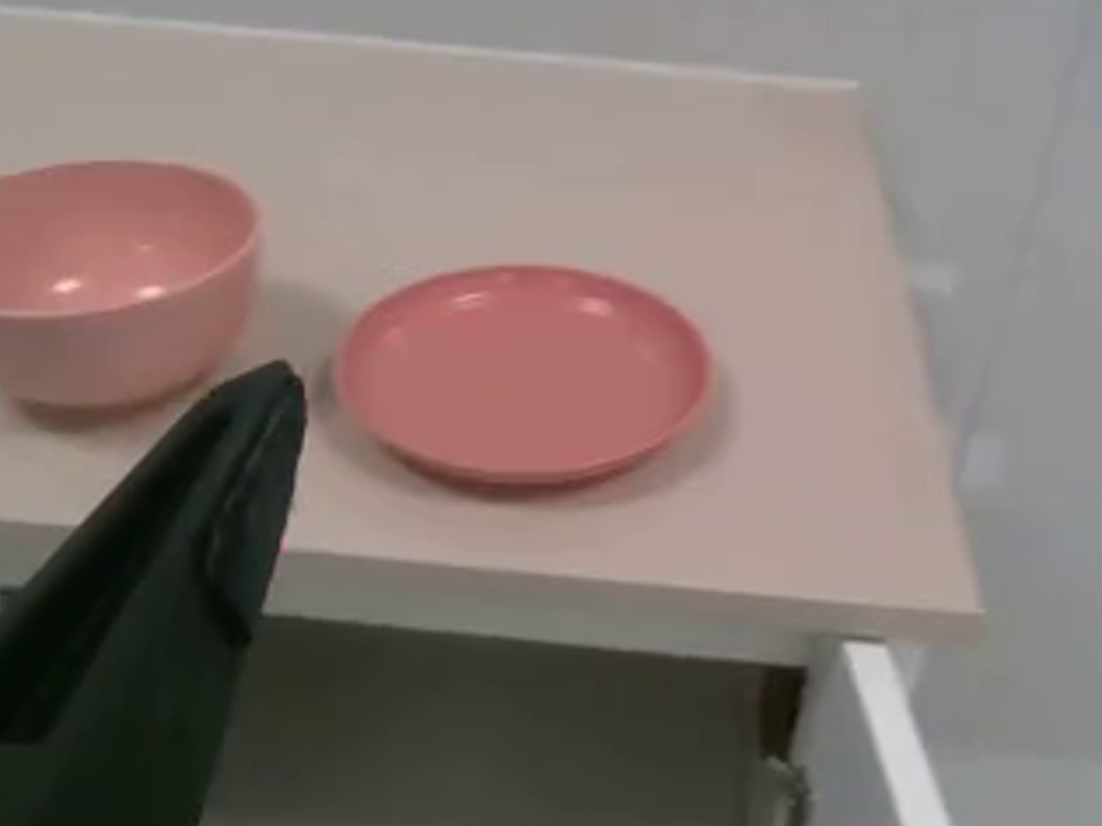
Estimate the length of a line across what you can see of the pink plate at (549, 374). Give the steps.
Actual span ≈ 16.6 cm
Endpoints: (337, 374), (708, 374)
Apparent span = 708 - 337 = 371 px
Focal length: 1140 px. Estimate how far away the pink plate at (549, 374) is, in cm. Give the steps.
Depth = focal length × actual span / apparent span = 1140 × 16.6 / 371 = 51.0 cm
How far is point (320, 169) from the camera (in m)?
0.707
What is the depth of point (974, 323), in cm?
105.4
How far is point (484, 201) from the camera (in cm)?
68.5
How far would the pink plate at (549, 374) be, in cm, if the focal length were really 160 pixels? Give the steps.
Depth = focal length × actual span / apparent span = 160 × 16.6 / 371 = 7.2 cm
